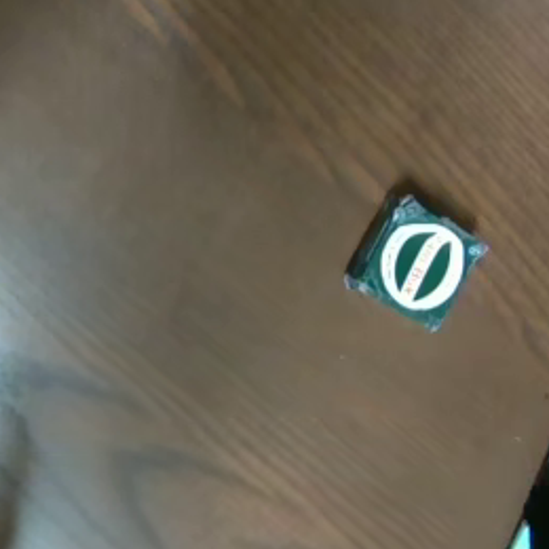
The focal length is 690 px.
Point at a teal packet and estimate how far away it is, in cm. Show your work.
Location: (414, 258)
Edges: (368, 235), (458, 290)
Span in pixels = sqrt((458 - 368)**2 + (290 - 235)**2) = 105 px
Physical span ~ 6.5 cm
Distance from the camera = focal length * physical span / span in pixels = 690 * 6.5 / 105 = 42.7 cm
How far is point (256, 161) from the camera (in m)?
0.418
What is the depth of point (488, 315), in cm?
46.0
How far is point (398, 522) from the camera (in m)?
0.461
